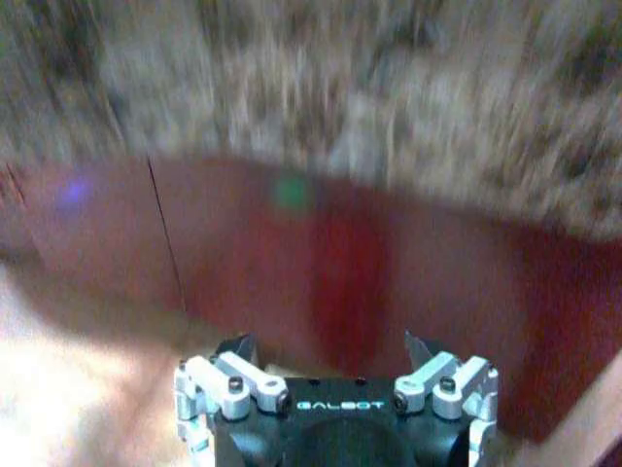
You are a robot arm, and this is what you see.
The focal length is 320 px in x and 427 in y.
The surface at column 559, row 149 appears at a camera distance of 31.2 centimeters.
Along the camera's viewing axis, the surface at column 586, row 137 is 30.1 centimeters out.
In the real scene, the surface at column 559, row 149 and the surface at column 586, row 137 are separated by 2.1 centimeters, point to point.
